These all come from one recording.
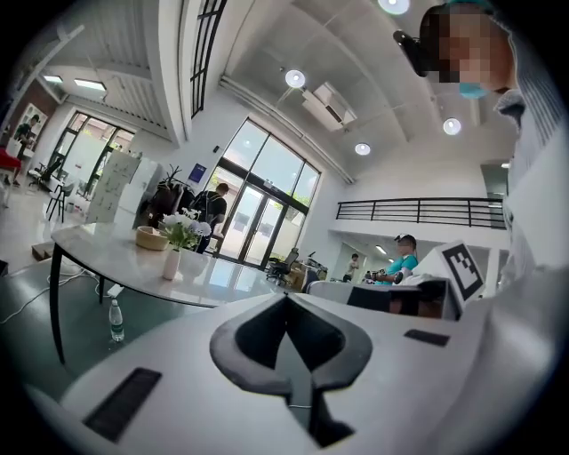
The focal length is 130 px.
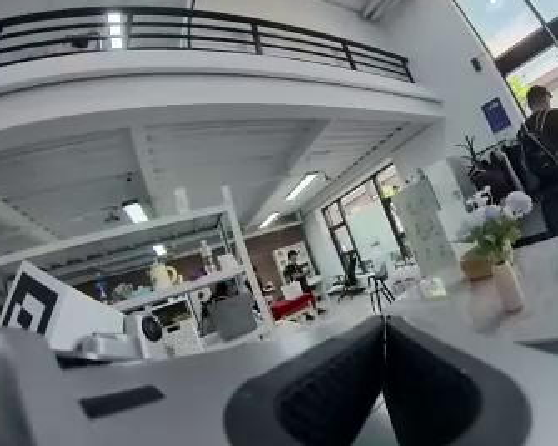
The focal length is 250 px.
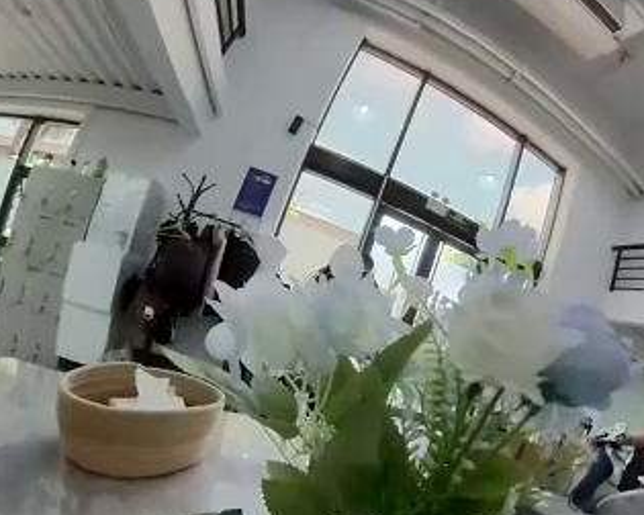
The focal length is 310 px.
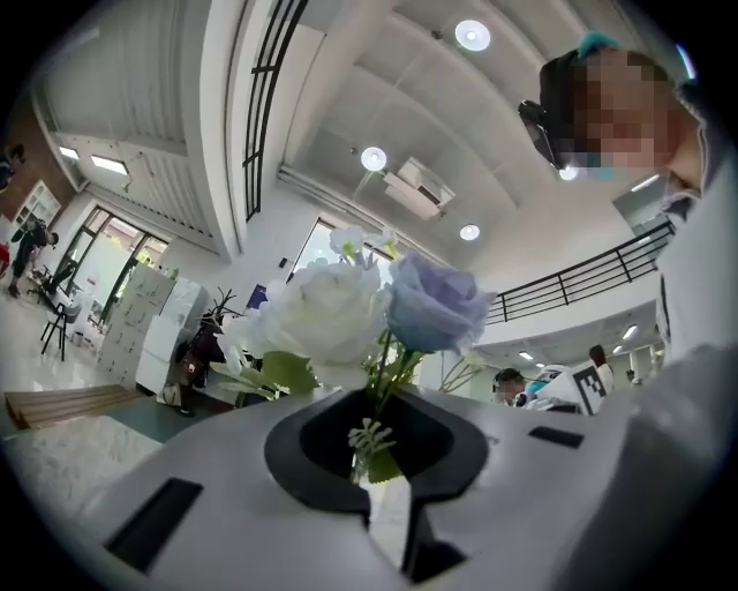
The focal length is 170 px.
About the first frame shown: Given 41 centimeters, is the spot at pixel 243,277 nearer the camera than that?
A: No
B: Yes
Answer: A
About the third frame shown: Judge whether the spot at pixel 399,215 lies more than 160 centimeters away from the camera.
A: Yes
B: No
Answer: A
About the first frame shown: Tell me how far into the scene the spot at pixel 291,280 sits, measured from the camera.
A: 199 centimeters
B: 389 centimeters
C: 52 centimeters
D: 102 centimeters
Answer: B
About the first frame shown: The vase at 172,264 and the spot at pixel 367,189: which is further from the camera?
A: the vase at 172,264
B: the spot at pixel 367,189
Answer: B
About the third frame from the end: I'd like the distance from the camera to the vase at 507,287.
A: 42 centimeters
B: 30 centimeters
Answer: A
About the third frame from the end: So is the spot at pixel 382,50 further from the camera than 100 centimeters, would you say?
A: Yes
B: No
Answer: A
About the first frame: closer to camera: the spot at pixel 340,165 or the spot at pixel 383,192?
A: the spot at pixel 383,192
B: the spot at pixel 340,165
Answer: A
